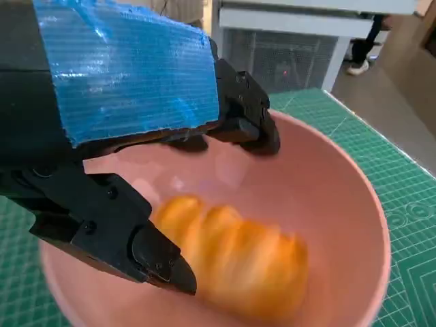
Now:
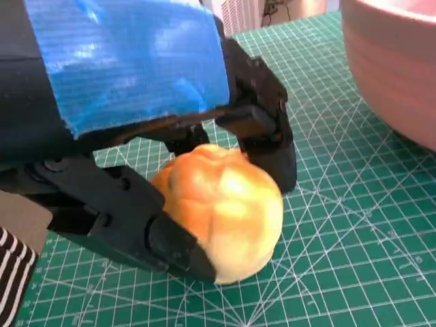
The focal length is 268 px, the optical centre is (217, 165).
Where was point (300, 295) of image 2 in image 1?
out of view
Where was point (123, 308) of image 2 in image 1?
out of view
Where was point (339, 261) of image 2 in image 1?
out of view
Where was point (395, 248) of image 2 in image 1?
out of view
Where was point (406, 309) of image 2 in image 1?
out of view
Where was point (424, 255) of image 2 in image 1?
out of view
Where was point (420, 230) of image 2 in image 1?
out of view
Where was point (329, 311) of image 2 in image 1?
out of view
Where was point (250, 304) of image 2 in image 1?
out of view
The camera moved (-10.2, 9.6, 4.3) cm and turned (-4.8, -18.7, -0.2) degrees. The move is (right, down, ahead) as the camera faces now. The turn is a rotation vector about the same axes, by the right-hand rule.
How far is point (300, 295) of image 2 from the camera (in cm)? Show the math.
Match in image 1: out of view, so can't triangulate
Depth by eye: about 12.8 cm
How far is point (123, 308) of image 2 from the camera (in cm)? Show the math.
Match in image 1: out of view, so can't triangulate
Depth by eye: about 13.9 cm
